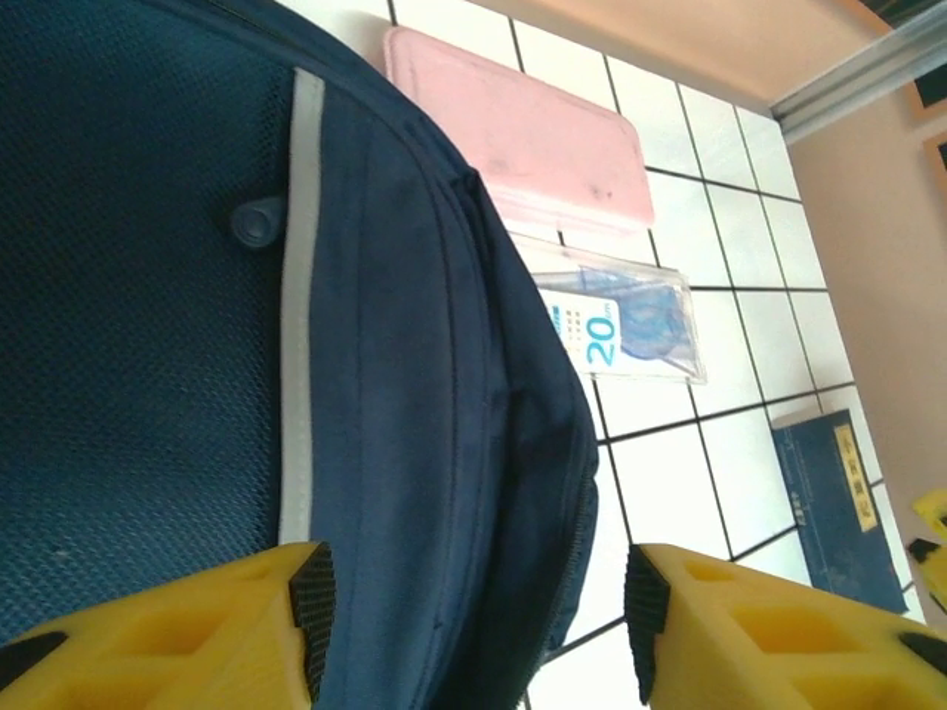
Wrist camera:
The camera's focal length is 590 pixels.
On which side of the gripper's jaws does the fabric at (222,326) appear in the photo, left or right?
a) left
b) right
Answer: a
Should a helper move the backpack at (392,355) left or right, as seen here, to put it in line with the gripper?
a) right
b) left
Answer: a
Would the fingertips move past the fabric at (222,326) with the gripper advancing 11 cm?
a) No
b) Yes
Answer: b
